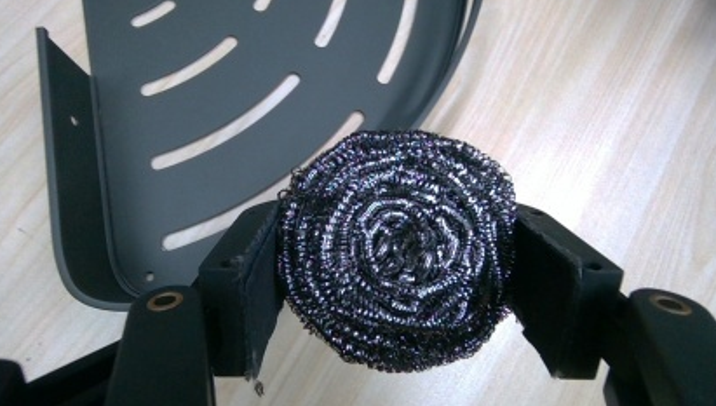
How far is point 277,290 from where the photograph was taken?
9.1 centimetres

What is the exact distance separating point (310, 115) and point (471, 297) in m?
0.142

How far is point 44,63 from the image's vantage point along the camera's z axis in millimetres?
154

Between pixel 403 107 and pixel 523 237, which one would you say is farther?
pixel 403 107

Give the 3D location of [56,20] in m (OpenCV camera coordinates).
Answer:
(-0.160, -0.097, 0.199)

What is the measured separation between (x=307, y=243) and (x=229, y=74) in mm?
149

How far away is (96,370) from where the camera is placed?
62 millimetres

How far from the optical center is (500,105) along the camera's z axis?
0.212m

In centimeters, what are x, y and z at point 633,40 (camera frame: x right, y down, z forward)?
(16.9, -9.9, 23.0)

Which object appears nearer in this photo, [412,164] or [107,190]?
[412,164]

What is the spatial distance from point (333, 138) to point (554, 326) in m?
0.145

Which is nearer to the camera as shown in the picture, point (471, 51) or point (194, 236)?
point (194, 236)

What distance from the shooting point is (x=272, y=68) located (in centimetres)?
20.3

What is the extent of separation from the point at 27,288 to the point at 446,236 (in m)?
0.192

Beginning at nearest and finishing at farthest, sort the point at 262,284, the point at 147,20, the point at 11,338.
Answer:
the point at 262,284, the point at 11,338, the point at 147,20

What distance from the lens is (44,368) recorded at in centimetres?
16.3

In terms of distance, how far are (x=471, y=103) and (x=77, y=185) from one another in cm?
19.6

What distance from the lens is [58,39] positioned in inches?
7.75

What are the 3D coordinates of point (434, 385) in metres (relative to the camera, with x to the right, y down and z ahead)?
(0.036, 0.086, 0.176)

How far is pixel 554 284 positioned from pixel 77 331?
0.632 feet

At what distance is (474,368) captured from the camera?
0.179 metres

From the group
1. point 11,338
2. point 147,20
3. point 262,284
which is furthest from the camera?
point 147,20

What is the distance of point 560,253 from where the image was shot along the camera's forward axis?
7.4 cm
